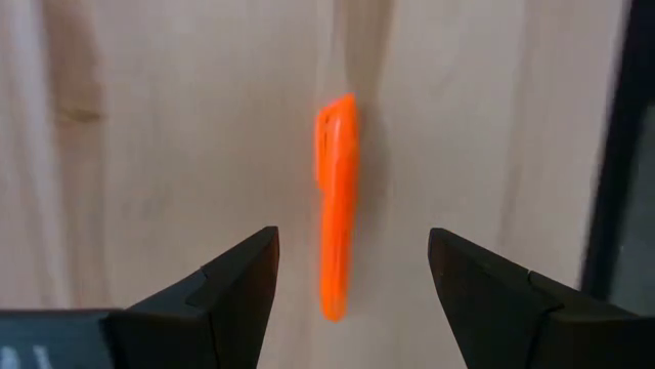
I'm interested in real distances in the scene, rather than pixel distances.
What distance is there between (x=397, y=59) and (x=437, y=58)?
1.8 cm

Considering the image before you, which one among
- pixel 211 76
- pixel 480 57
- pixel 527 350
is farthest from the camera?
pixel 480 57

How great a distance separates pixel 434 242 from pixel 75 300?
0.131 m

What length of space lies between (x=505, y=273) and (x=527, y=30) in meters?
0.119

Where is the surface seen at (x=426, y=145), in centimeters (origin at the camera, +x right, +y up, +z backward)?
(4.1, 1.8, -14.1)

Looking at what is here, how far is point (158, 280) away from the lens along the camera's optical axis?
12.7cm

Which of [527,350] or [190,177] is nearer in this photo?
[527,350]

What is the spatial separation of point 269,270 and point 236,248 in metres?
0.013

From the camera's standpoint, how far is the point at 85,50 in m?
0.109

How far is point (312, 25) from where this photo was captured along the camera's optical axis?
123 millimetres

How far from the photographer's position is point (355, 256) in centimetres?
14.3

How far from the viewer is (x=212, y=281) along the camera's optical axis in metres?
0.067

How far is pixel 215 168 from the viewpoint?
12.4cm

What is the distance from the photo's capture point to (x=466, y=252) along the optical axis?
86 mm

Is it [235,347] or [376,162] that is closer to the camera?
[235,347]

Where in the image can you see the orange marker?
(336,203)

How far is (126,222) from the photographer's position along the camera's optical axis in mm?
121

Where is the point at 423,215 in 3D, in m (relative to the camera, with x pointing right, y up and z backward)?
(0.041, -0.012, -0.147)
